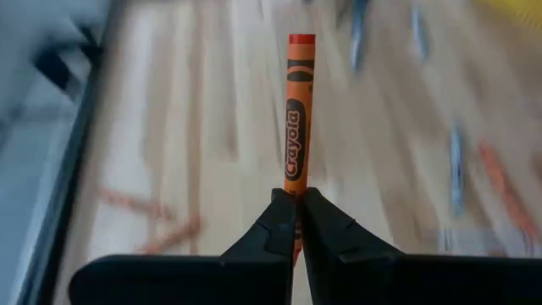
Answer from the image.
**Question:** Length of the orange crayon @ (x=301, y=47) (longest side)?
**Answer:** 2.1 inches

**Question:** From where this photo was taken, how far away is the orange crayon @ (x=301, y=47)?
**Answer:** 3.4 inches

